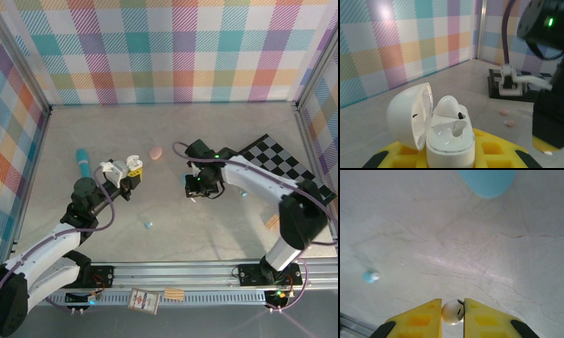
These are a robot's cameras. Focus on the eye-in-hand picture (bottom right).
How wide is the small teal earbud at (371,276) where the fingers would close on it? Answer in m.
0.023 m.
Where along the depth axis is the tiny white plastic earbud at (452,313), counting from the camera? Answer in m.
0.086 m.
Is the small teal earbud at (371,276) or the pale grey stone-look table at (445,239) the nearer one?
The pale grey stone-look table.
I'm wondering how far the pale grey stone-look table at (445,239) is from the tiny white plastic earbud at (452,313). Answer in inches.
4.0 in.
